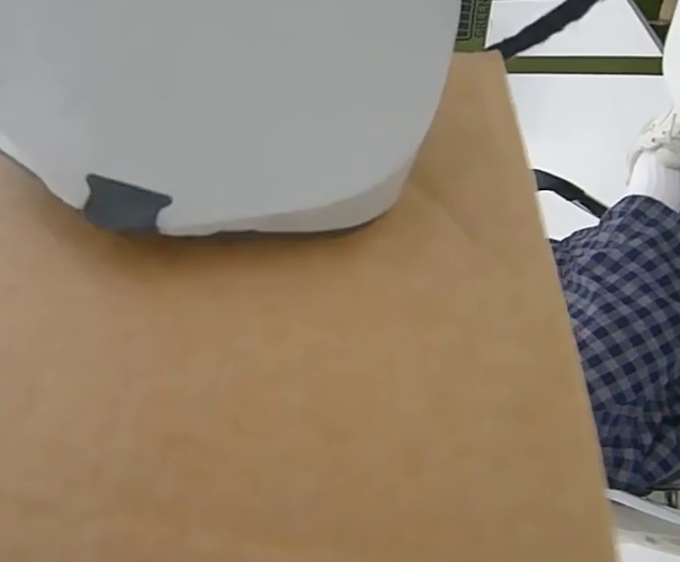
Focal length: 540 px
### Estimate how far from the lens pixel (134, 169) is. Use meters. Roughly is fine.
about 0.06m

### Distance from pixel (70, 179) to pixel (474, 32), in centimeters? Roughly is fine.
about 91cm

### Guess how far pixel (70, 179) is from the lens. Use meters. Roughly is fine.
about 0.05m

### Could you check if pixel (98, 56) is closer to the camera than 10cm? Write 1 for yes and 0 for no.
1

